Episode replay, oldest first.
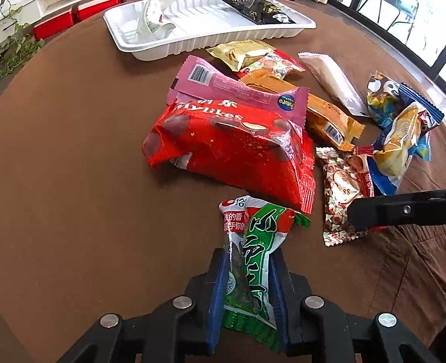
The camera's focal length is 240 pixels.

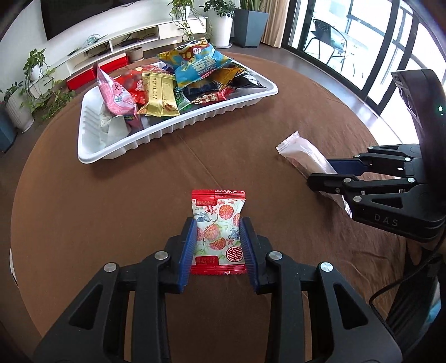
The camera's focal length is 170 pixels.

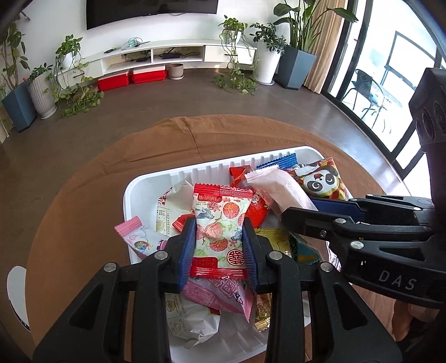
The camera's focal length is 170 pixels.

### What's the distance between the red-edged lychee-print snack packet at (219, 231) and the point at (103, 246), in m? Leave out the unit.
0.134

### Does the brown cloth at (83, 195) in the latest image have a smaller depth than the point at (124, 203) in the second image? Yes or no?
no

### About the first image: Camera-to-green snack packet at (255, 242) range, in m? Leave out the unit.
0.117

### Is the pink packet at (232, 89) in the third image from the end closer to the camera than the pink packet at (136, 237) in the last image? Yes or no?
no

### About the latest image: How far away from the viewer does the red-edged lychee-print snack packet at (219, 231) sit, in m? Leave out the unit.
0.107

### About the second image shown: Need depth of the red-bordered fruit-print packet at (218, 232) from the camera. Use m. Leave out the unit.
0.114

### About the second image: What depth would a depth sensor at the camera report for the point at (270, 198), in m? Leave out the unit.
0.154

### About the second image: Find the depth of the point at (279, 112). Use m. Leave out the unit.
0.223

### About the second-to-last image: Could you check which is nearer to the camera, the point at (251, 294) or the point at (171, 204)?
point at (251, 294)

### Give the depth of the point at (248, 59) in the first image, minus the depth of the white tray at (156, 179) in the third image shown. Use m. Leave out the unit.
0.071

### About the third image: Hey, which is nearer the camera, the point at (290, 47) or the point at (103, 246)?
point at (103, 246)

